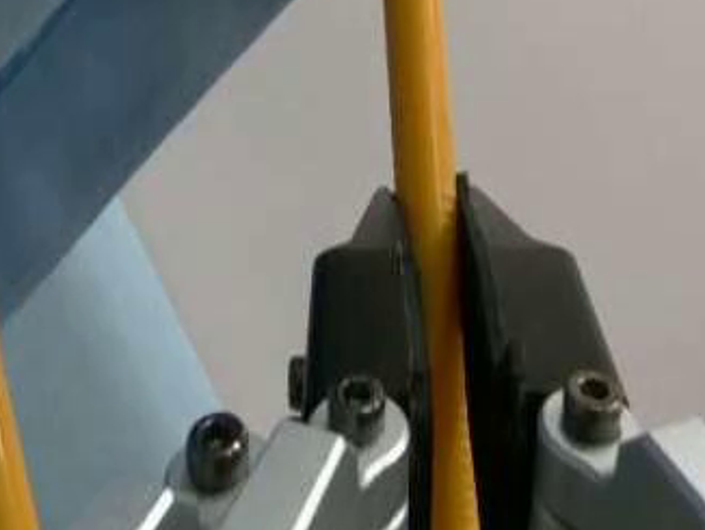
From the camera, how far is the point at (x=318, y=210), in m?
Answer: 0.602 m
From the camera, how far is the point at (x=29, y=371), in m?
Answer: 0.466 m
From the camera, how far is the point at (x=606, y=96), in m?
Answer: 0.632 m
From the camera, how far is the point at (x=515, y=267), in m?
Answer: 0.110 m
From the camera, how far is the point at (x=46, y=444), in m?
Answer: 0.464 m
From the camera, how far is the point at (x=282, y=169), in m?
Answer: 0.601 m
